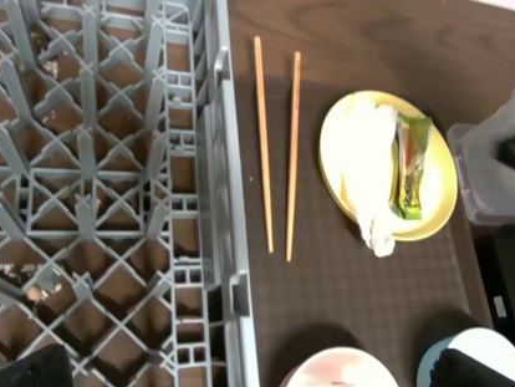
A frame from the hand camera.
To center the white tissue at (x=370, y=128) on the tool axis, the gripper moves 13.7 cm to the right and 3.6 cm down.
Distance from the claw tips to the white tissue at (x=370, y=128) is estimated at 43.0 cm.
